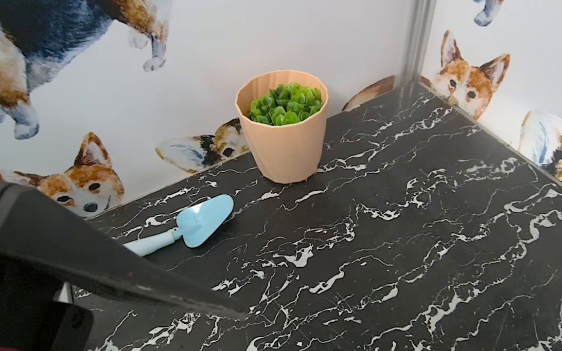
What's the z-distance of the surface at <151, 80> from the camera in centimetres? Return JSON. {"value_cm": 55.2}
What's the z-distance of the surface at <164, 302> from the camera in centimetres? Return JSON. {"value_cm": 11.7}
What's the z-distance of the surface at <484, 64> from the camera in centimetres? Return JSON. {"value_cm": 60.7}
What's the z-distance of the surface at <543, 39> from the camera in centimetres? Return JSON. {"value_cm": 51.2}
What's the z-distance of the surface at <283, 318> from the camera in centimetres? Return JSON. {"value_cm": 41.6}
